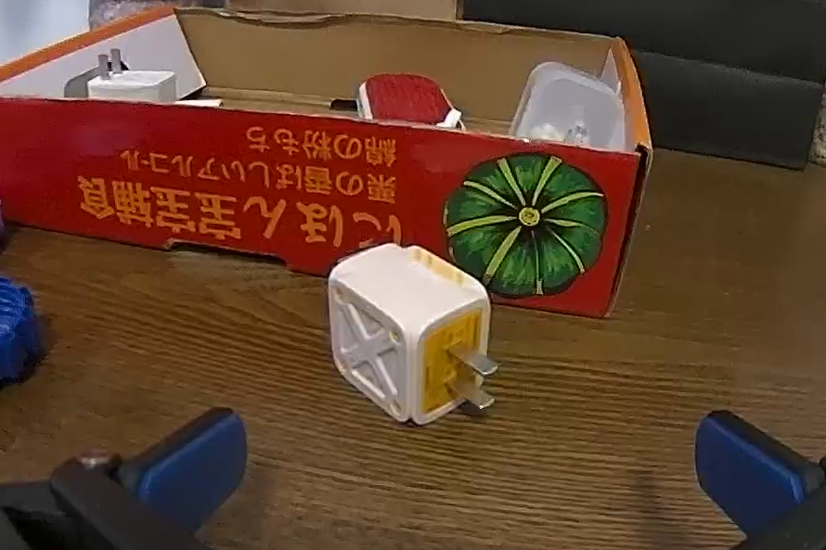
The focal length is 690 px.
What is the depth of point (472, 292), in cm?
20.4
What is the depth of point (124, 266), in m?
0.273
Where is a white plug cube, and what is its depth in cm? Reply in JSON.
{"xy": [406, 343], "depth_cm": 19.0}
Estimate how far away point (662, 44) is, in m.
0.431
